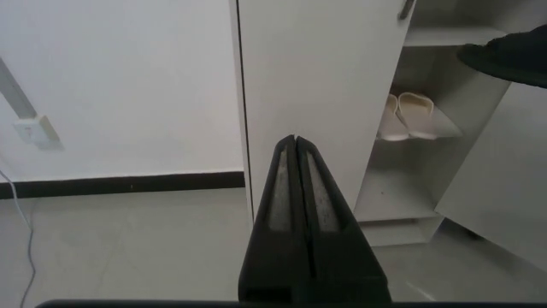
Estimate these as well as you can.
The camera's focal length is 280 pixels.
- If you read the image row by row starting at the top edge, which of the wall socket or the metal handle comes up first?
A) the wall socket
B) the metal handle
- B)
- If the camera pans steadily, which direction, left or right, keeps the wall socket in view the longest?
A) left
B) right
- A)
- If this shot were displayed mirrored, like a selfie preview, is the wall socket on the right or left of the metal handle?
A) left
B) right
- B)
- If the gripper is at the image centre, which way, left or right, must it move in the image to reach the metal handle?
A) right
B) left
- A)
